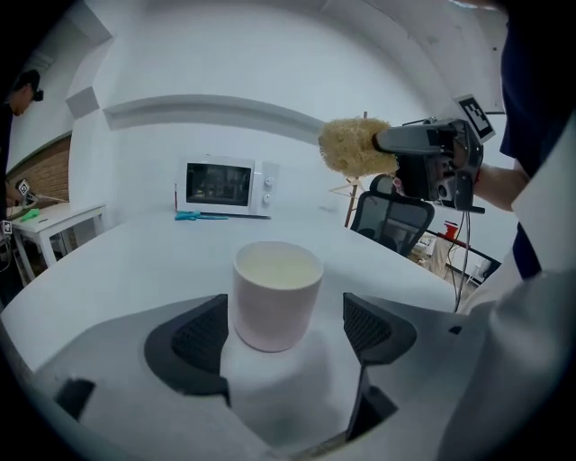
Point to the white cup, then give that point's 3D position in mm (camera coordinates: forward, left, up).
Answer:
(276, 293), at (83, 7, -42)

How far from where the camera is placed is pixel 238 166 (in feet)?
1.66

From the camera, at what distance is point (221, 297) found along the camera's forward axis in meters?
0.08

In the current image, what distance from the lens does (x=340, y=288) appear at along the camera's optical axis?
0.727 feet

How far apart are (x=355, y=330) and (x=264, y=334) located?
75 mm

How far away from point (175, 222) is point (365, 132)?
0.56m

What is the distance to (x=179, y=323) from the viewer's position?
39 millimetres

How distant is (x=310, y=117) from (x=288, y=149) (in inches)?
11.81

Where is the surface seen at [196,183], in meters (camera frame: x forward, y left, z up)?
(0.476, 0.370, 0.187)

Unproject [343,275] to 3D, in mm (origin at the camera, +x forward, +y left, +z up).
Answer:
(262, -115, -97)

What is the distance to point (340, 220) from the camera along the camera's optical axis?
135.7cm

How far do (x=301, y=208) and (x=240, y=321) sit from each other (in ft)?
3.66

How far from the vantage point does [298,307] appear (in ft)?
0.30

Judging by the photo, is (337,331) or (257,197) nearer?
(337,331)

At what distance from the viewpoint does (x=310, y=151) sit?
1.04 m

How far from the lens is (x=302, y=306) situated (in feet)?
0.31

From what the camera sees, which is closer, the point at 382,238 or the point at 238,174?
the point at 238,174

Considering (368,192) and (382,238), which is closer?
(382,238)
